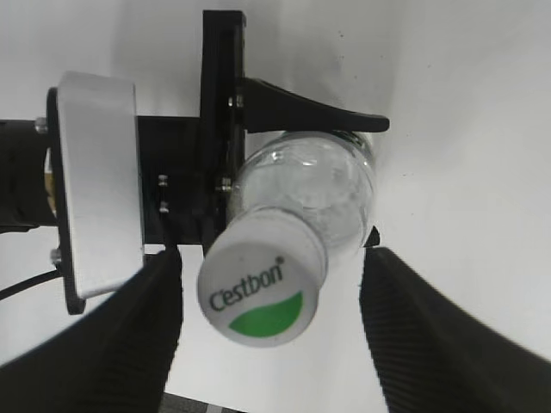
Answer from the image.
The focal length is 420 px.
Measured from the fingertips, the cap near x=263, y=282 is 2.5 cm away.
